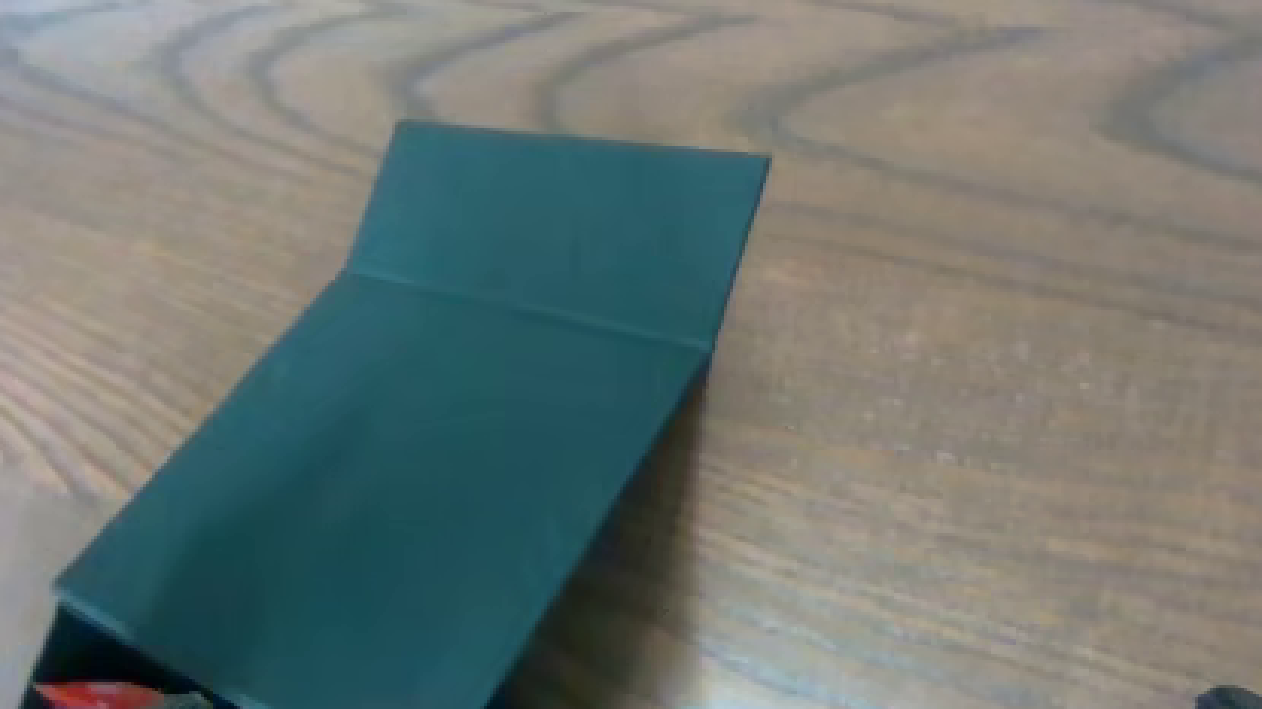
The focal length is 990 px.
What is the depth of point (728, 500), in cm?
35.1
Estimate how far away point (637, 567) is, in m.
0.361
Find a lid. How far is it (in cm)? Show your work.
Pixel: (329, 564)
Edges: (234, 701), (593, 140)
Span in pixels = √((593 - 234)² + (701 - 140)²) = 666 px
Real span ≈ 25.5 cm
Depth = focal length × real span / span in pixels = 990 × 25.5 / 666 = 37.9 cm
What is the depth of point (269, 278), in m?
0.489
